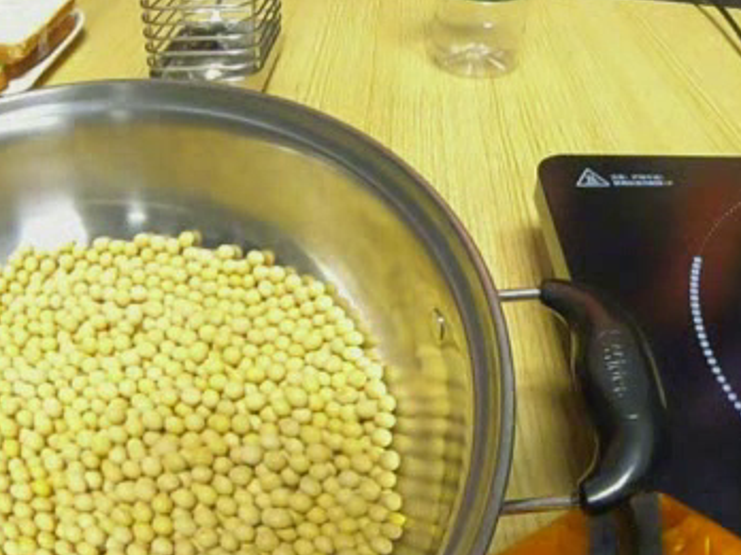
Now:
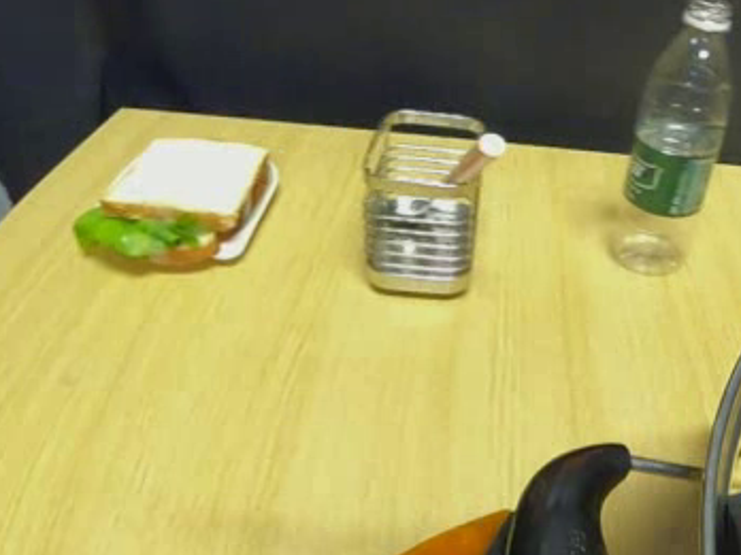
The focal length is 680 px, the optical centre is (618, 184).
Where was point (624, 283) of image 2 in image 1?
[445, 86]
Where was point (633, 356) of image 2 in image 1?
[448, 151]
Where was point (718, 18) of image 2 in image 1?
out of view
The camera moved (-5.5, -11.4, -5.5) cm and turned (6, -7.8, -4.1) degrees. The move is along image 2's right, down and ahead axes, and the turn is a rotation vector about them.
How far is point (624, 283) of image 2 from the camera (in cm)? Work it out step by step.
In image 1: (445, 86)
Lens distortion: too large to triangulate
Depth ≈ 50.5 cm
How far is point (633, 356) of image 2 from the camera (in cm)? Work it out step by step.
In image 1: (448, 151)
Lens distortion: too large to triangulate
Depth ≈ 43.6 cm
